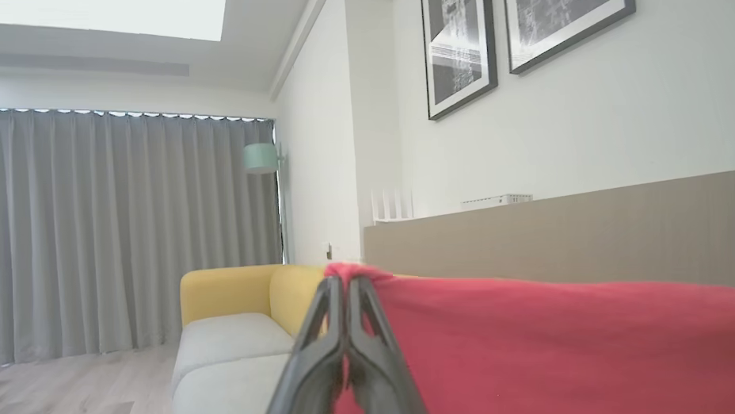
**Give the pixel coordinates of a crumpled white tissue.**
no crumpled white tissue in this image

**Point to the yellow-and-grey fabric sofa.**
(x=230, y=294)

